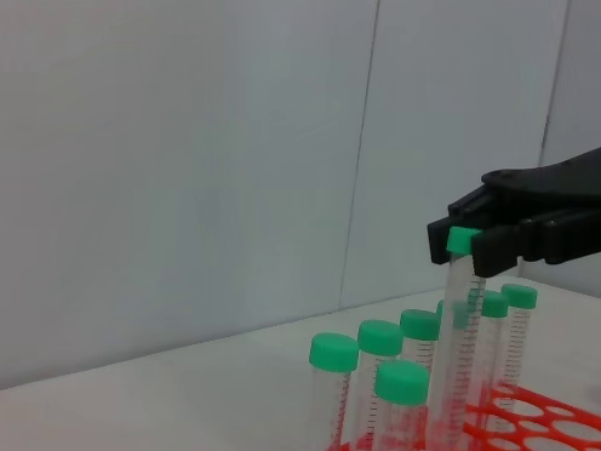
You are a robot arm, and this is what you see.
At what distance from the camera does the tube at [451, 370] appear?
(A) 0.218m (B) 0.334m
B
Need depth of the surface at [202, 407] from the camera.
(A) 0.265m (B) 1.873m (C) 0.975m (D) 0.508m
D
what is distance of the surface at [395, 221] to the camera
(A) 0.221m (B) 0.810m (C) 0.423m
B
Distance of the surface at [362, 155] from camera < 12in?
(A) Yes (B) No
B
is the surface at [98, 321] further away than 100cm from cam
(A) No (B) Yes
A
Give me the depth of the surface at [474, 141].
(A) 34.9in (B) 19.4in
A
